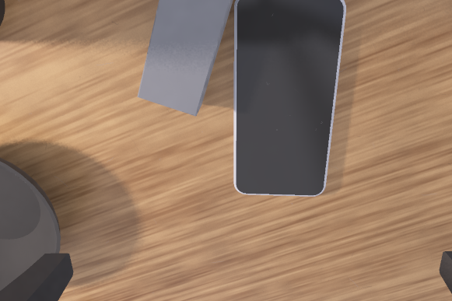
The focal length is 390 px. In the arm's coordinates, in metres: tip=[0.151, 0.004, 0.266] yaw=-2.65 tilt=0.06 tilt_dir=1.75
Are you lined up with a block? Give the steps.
Block: at (190, 24)
Where the gripper would land: (261, 75)
Offset right in the image ≈ -0.045 m
Offset up in the image ≈ 0.037 m
Image right, in the arm's axes = (cos(yaw), sin(yaw)) = (cos(-2.65), sin(-2.65)) = (-0.882, -0.472)
Image up, in the arm's axes = (-sin(yaw), cos(yaw)) = (0.472, -0.882)
Move = offset right × image right + offset up × image up = -0.045 × (-0.882, -0.472) + 0.037 × (0.472, -0.882) = (0.057, -0.011) m
Goal = tip + move = (0.151, 0.004) + (0.057, -0.011) = (0.208, -0.007) m
Length of the move = √(0.057² + (-0.011)²) = 0.058 m
Lined up (within 0.02 m)? 0.058 ≥ 0.02, so no
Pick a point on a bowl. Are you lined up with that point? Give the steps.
Bowl: at (12, 222)
Where the gripper would land: (261, 75)
Offset right in the image ≈ -0.218 m
Offset up in the image ≈ -0.131 m
Image right, in the arm's axes = (cos(yaw), sin(yaw)) = (cos(-2.65), sin(-2.65)) = (-0.882, -0.472)
Image up, in the arm's axes = (-sin(yaw), cos(yaw)) = (0.472, -0.882)
Move = offset right × image right + offset up × image up = -0.218 × (-0.882, -0.472) + (-0.131) × (0.472, -0.882) = (0.130, 0.218) m
Goal = tip + move = (0.151, 0.004) + (0.130, 0.218) = (0.281, 0.222) m
Length of the move = √(0.130² + 0.218²) = 0.254 m
Lined up (within 0.02 m)? 0.254 ≥ 0.02, so no
